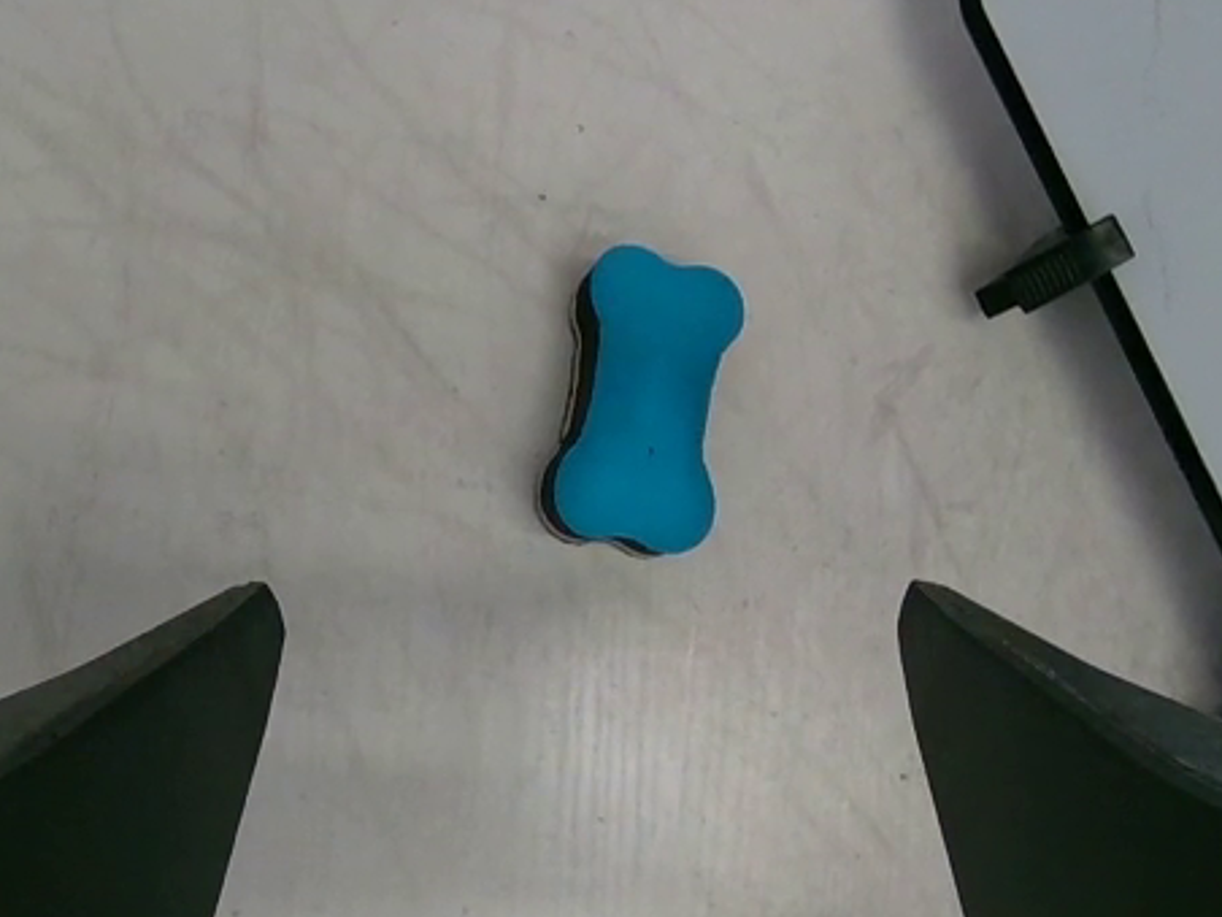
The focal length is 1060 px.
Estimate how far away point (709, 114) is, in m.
0.292
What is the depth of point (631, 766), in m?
0.258
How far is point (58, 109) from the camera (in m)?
0.242
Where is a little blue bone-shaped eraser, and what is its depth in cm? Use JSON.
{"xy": [642, 404], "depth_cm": 25.1}
